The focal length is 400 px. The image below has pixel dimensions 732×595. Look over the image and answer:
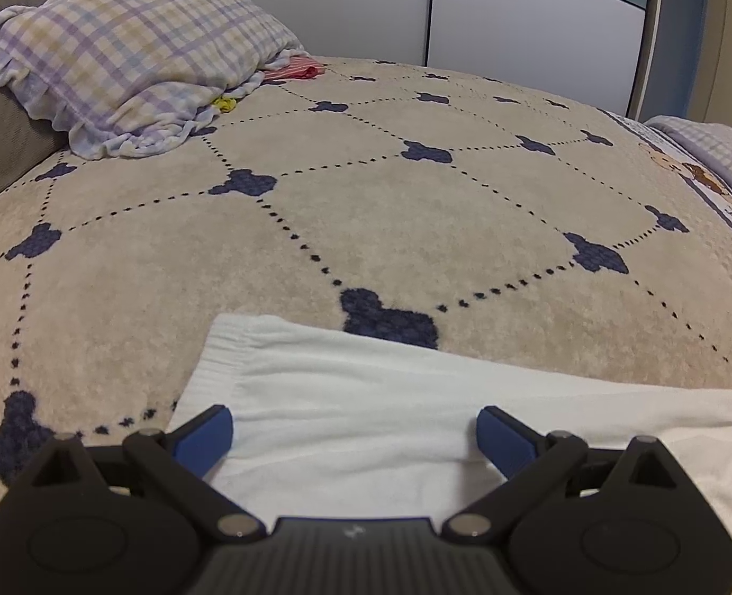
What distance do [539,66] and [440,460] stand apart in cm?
159.0

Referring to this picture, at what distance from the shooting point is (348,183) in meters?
0.343

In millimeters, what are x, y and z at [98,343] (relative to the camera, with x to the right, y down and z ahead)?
(-149, 24, 184)

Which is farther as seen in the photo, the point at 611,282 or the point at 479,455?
the point at 611,282

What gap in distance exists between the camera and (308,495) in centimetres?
12.8

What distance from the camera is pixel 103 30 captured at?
375 mm

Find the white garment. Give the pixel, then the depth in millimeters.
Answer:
(358, 409), 153 millimeters

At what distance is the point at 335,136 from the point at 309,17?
4.159 feet

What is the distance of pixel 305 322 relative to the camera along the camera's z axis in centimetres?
20.6

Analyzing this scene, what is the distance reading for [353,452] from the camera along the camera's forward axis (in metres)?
0.142

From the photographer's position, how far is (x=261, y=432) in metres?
0.143

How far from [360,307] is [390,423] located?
8.0 cm

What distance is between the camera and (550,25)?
1.117 meters

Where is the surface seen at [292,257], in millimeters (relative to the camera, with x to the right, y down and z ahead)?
(-46, -26, 249)

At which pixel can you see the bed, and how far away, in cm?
(410, 218), 29.7 cm

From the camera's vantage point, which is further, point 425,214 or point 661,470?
point 425,214

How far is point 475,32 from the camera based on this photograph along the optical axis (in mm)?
1215

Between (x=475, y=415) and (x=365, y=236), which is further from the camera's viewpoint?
(x=365, y=236)

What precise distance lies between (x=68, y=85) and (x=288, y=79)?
0.463m
